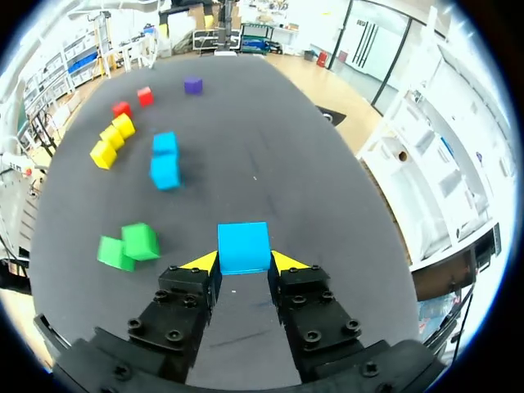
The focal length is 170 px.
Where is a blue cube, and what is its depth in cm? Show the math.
Location: (244, 250)
Edges: (219, 249), (270, 247)
Size in pixels = √((270 - 219)² + (249 - 247)²) = 51 px
Actual size ≈ 3.0 cm
Depth = focal length × actual size / size in pixels = 170 × 3.0 / 51 = 10.0 cm
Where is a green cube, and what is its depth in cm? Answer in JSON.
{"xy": [111, 255], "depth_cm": 12.5}
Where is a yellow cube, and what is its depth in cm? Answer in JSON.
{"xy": [123, 122], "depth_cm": 22.5}
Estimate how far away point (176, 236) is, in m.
0.180
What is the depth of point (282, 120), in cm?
31.4
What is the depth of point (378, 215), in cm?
23.1
